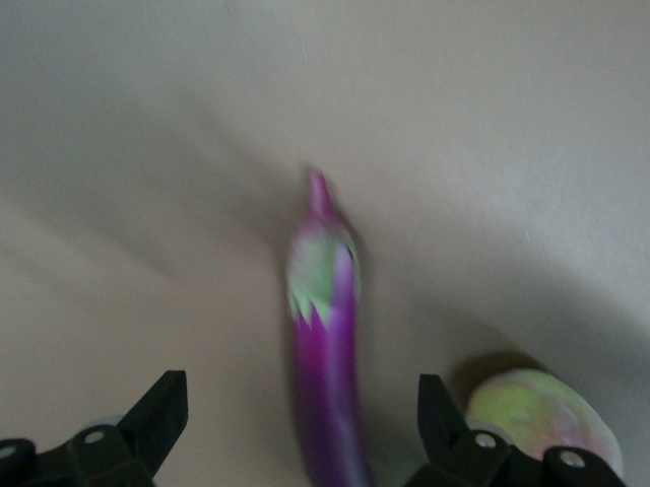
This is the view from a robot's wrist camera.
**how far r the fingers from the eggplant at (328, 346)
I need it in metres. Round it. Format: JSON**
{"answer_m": 0.05}

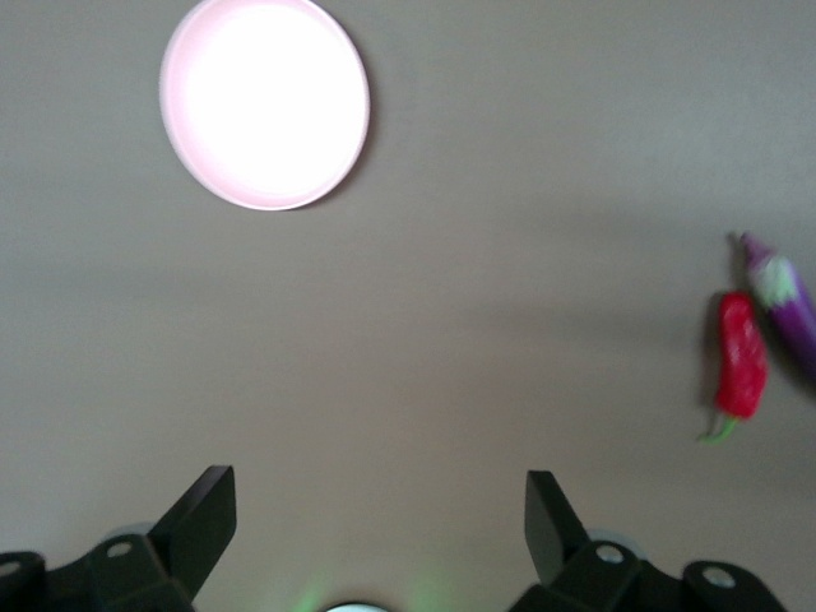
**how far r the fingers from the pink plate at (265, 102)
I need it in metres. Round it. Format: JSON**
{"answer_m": 0.43}

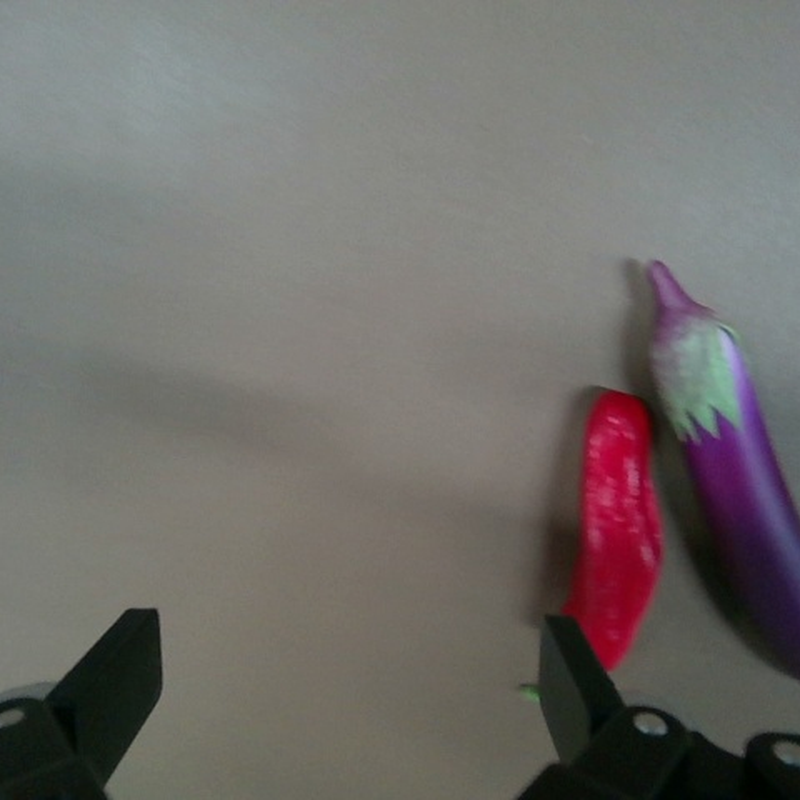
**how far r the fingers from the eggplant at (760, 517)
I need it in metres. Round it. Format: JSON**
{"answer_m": 0.21}

